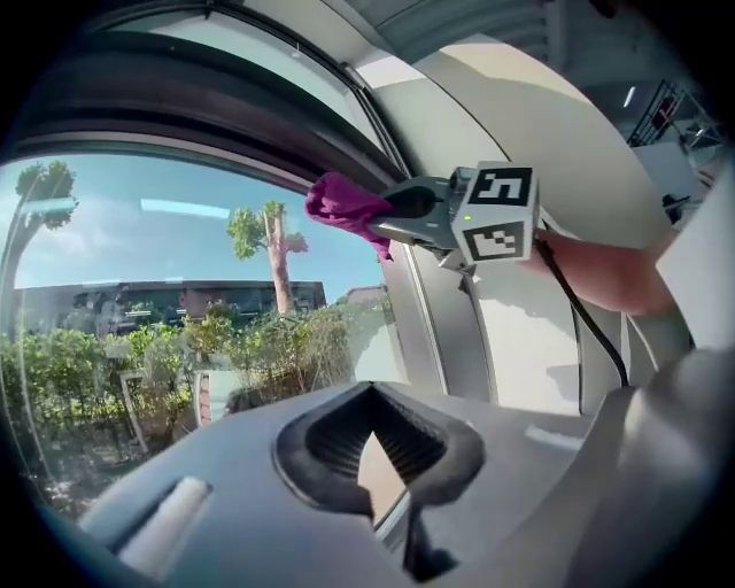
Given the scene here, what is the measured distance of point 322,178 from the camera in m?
0.173

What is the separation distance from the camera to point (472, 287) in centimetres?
42.5

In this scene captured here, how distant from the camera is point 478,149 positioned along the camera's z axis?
1.210 feet

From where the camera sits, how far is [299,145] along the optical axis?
0.643 feet

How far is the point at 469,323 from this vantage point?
42.5 centimetres

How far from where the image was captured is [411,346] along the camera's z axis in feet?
1.662

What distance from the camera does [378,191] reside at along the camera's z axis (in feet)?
1.123

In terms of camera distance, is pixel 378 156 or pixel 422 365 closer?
pixel 378 156

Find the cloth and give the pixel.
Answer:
(345, 207)

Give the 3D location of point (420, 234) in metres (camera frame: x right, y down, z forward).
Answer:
(0.057, -0.071, 0.188)

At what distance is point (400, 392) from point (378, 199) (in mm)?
204

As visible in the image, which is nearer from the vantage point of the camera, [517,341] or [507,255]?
[507,255]

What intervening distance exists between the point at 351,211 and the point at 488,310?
1.364ft

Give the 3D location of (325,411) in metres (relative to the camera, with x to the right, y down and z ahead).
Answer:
(-0.021, 0.053, 0.070)

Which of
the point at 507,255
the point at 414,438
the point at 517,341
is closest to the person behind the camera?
the point at 414,438

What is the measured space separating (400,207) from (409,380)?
487mm

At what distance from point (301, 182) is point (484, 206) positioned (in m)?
0.263

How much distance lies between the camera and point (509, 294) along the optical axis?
0.375 metres
